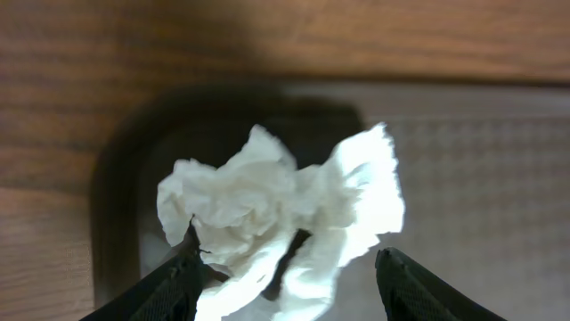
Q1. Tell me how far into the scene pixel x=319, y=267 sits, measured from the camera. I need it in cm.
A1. about 12.4 centimeters

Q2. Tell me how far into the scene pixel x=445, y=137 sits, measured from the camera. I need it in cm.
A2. about 18.2 centimeters

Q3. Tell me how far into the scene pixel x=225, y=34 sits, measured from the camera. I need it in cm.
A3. about 14.3 centimeters

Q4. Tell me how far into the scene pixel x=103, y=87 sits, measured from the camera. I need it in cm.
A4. about 12.5 centimeters

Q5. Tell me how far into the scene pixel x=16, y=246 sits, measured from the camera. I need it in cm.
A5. about 11.4 centimeters

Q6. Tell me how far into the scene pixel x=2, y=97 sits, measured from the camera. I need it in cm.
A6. about 11.4 centimeters

